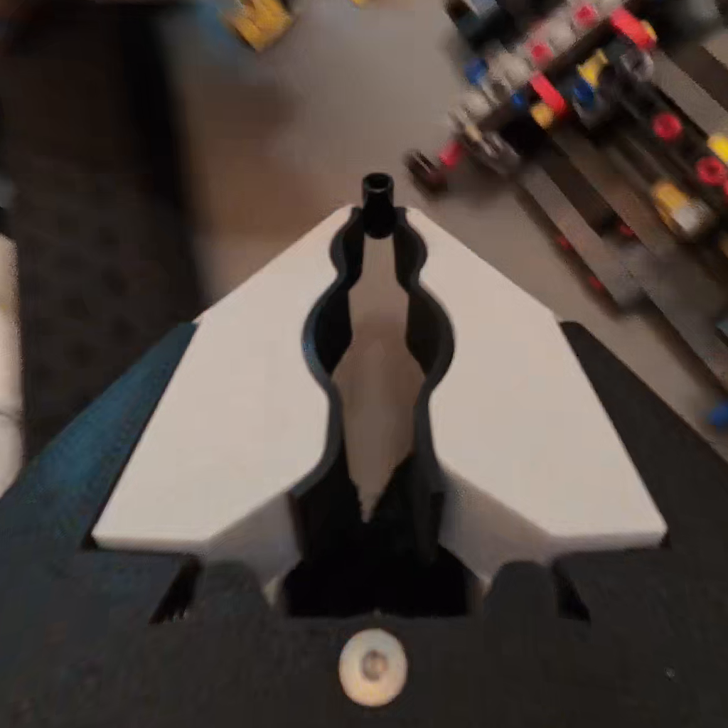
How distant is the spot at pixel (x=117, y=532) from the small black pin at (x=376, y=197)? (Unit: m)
0.095

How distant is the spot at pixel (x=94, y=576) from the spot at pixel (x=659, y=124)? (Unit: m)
0.148

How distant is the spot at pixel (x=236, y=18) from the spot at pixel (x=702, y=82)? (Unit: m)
0.198

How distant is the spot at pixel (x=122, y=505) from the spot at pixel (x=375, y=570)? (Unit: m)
0.134

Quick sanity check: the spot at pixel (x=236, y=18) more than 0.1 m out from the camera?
Yes

